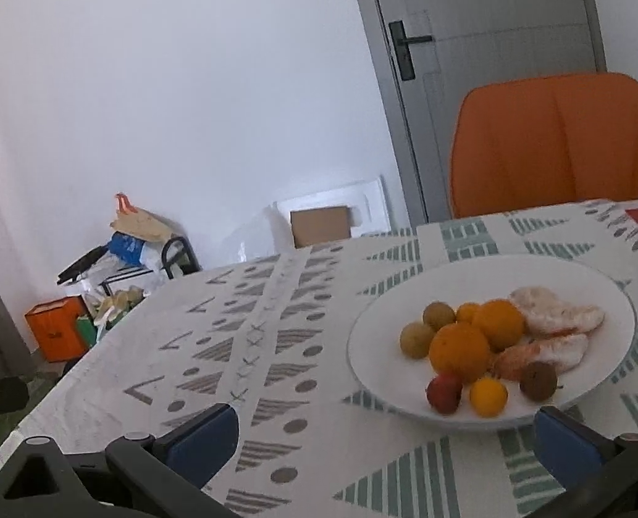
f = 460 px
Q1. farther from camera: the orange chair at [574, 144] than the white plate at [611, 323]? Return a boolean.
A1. True

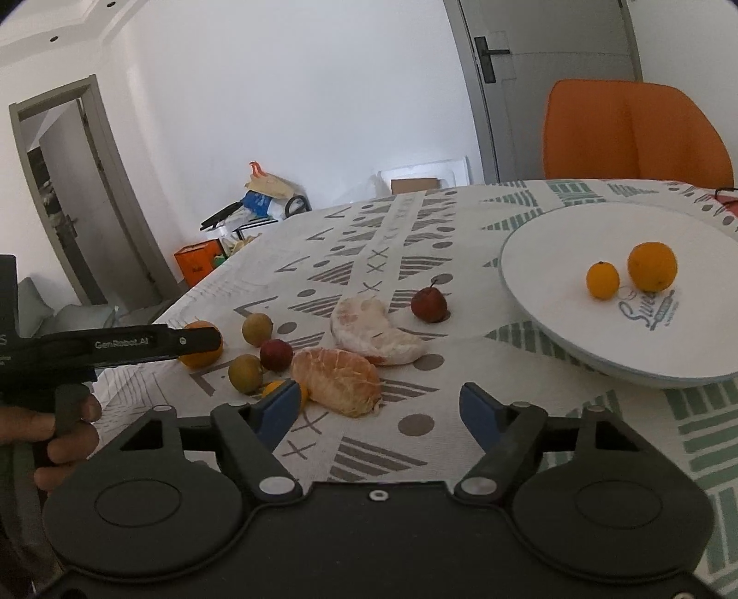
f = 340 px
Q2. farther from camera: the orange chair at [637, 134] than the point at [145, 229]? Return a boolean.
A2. False

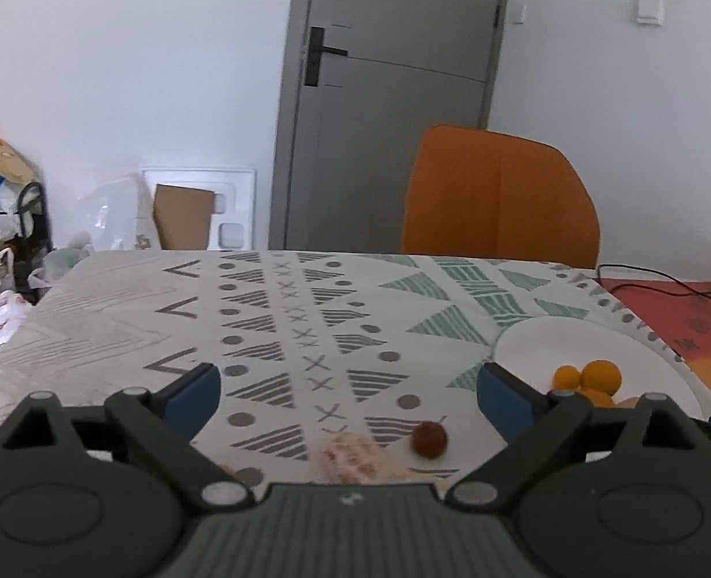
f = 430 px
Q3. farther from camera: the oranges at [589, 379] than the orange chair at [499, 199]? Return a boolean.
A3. False

